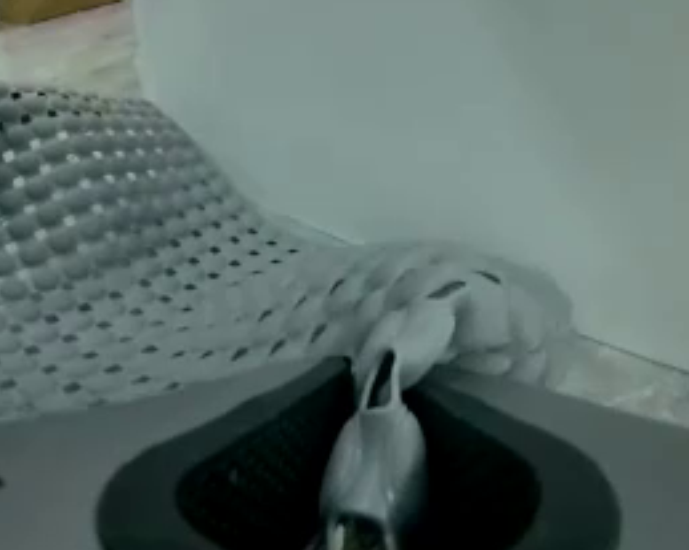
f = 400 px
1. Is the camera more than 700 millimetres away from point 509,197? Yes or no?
No.
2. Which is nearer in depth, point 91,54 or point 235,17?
point 235,17
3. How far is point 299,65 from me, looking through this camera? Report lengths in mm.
334
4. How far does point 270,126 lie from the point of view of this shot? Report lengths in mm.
402
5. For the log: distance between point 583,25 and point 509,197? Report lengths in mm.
145
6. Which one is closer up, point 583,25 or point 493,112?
point 583,25
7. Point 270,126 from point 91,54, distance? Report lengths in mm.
1041
